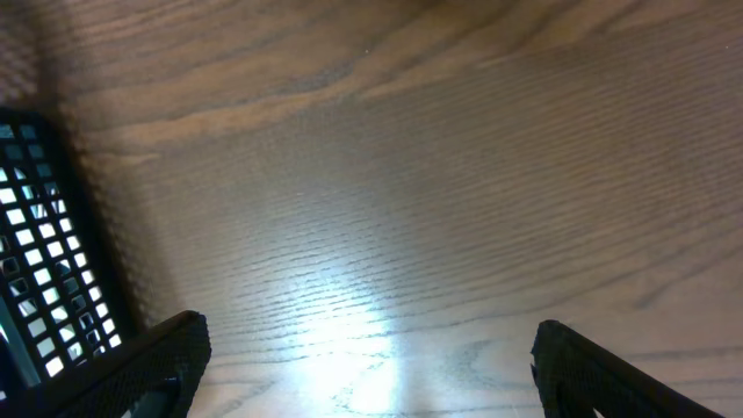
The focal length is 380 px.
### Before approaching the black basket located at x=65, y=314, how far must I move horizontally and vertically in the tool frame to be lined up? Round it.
left by 0.18 m, down by 0.08 m

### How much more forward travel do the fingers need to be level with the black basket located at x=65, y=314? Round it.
0.10 m

